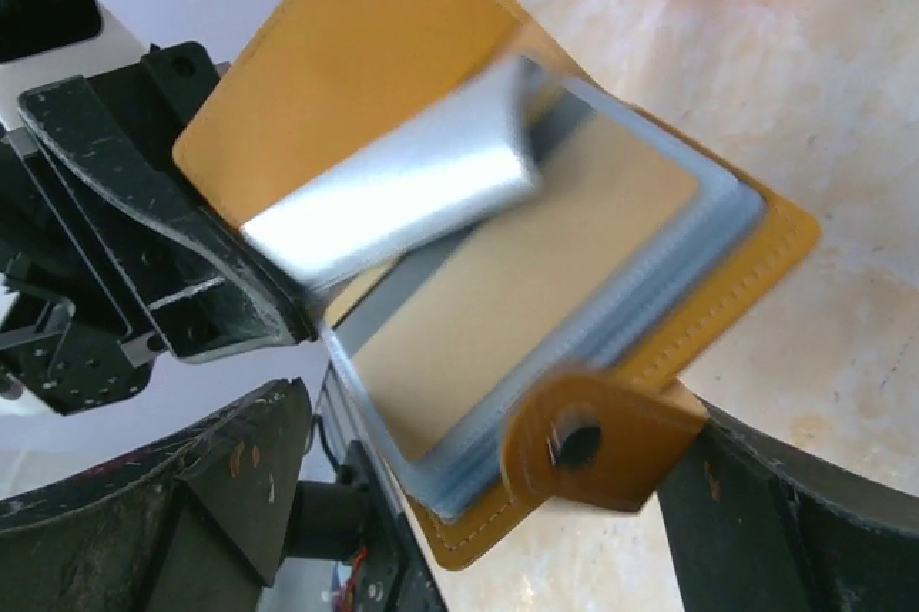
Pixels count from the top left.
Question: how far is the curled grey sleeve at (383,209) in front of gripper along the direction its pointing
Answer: 3.3 centimetres

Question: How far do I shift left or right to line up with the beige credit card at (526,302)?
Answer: Right by 1.2 centimetres

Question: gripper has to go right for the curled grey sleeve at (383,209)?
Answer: No

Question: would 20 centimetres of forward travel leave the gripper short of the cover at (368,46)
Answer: No

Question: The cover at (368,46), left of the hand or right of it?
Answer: Left

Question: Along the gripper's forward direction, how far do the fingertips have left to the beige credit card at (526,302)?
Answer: 0.5 centimetres

